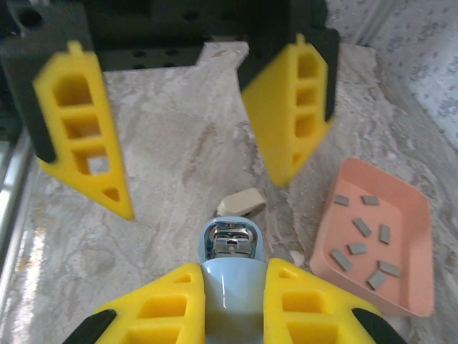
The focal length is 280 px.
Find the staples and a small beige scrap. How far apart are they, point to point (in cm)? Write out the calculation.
Staples: pixel (361, 226), depth ≈ 37.6 cm
Small beige scrap: pixel (241, 203), depth ≈ 31.4 cm
Offset across the image ≈ 17.0 cm
Depth offset = 37.6 − 31.4 = 6.2 cm
Total distance = √(offset across the image² + depth offset²) = √(17.0² + 6.2²) = 18.1 cm
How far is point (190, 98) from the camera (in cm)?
45.0
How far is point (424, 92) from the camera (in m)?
0.627
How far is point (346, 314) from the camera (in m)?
0.061
